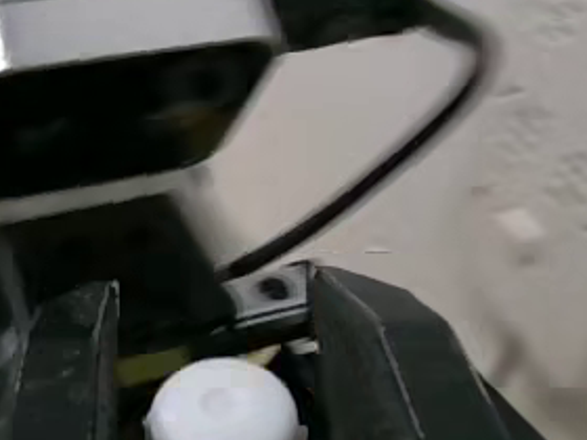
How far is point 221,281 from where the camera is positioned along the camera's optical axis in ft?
0.482

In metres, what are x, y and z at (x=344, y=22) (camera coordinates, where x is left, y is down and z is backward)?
(-0.009, -0.037, -0.159)

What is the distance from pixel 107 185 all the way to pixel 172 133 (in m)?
0.020

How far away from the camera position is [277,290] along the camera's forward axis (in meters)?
0.149

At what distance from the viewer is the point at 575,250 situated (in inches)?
10.54

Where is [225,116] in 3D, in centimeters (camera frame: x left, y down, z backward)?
(1.1, -1.7, -13.4)

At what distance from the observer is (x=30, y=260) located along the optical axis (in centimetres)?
13.9

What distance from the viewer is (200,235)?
0.152 metres

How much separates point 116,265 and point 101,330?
6.3cm

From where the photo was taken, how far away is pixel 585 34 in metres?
0.248

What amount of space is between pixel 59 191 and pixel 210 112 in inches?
1.26

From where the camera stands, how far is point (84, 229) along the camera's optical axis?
0.146 meters

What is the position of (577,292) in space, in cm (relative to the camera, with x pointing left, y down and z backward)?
(-8.5, 2.2, -27.0)

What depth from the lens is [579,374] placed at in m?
0.279

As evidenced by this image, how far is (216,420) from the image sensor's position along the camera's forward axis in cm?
8.7
